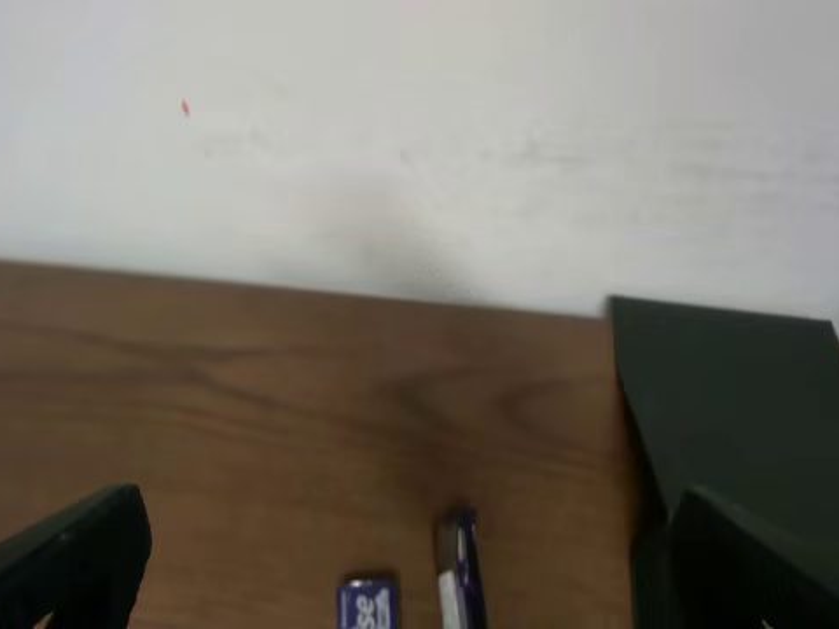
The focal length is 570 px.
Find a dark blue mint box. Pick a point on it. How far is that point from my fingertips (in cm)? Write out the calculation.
Where the fingertips would meet: at (398, 515), depth ~ 9.5 cm
Dark blue mint box: at (367, 594), depth ~ 36.3 cm
Ahead = object depth - fingertip depth = 36.3 - 9.5 = 26.8 cm
Right of the fingertips ~ -2.2 cm
Down from the fingertips ~ 14.6 cm
Distance = sqrt(ahead**2 + right**2 + down**2) = sqrt(26.8**2 + (-2.2)**2 + 14.6**2) = 30.6 cm
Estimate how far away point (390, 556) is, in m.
0.401
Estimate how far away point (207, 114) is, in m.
0.453
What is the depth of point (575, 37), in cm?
37.4
